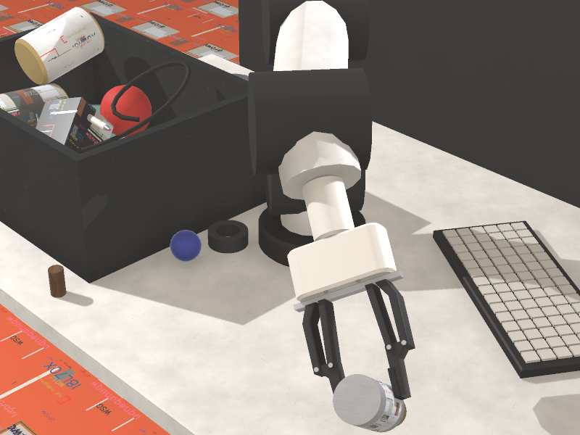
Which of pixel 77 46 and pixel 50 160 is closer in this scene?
pixel 50 160

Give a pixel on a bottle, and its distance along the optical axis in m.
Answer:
(367, 404), 0.984 m

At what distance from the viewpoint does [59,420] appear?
86.05 inches

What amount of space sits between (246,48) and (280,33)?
82.5 cm

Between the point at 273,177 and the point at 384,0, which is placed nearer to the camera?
the point at 273,177

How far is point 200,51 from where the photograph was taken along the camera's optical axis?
3849mm

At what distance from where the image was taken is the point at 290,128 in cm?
108.9

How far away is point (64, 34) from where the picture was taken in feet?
5.138

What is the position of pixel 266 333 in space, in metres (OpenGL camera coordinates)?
(-0.027, -0.134, -1.282)

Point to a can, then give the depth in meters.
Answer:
[59, 46], 1.560 meters

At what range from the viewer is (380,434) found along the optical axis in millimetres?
1133

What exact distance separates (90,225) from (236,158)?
0.772ft

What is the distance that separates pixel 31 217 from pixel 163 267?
18.4cm

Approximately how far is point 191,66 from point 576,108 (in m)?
0.550

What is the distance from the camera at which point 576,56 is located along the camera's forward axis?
5.072 ft

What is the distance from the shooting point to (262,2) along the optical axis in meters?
1.337

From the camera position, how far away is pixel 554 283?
4.432ft

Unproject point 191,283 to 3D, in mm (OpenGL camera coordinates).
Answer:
(-122, -82, -1369)

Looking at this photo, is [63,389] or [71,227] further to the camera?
[63,389]
